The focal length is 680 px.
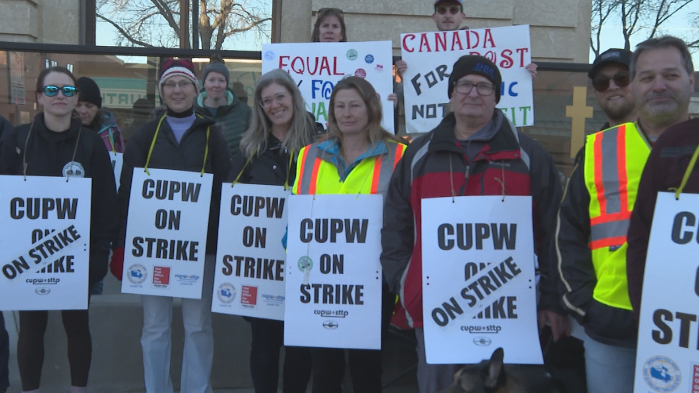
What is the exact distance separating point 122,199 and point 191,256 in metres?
0.59

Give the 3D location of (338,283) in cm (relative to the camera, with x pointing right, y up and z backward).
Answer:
(-6, -45, -349)

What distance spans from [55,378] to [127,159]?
6.34ft

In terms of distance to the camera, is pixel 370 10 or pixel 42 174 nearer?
pixel 42 174

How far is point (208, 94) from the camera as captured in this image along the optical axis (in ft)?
17.3

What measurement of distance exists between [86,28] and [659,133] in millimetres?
8886

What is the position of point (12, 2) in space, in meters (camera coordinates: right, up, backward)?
(-4.45, 2.57, -8.92)

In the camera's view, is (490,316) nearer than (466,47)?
Yes

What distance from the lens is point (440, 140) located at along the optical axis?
10.2ft

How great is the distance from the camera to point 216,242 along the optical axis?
4.29 metres

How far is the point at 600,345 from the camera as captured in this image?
2629 mm

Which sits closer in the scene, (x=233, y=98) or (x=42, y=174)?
(x=42, y=174)

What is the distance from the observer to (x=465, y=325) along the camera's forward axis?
9.92 feet

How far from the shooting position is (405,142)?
3961 millimetres

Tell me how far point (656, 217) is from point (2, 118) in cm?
398

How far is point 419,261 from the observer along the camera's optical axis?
122 inches

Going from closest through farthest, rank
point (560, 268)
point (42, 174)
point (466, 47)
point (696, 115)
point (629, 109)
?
point (560, 268), point (629, 109), point (42, 174), point (466, 47), point (696, 115)

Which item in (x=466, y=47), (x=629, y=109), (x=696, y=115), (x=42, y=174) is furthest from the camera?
(x=696, y=115)

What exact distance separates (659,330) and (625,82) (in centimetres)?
153

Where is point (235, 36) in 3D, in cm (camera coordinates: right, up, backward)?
(-164, 229, -970)

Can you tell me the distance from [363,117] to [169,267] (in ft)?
5.07

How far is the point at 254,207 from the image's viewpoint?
3981mm

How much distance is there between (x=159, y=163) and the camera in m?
4.18
